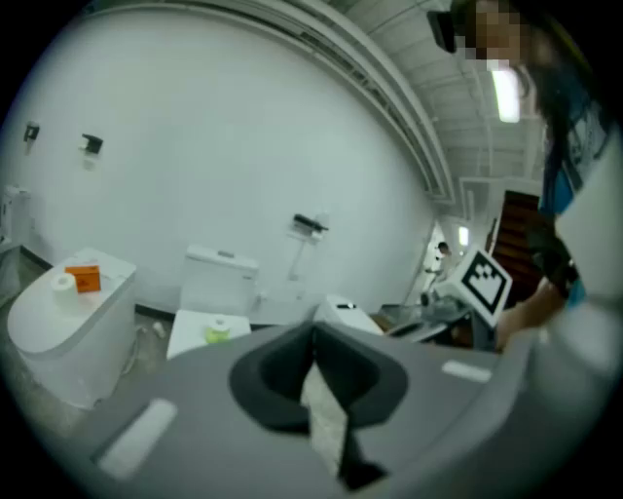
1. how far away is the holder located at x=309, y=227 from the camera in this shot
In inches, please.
~47.9 inches
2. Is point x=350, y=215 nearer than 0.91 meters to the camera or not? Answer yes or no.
no
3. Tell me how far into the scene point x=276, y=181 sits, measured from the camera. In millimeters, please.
~990 millimeters
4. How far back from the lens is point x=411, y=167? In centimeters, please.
~179.9 centimeters
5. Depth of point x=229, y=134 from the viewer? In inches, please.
~29.2 inches
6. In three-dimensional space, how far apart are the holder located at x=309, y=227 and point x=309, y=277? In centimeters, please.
~46.2 centimeters
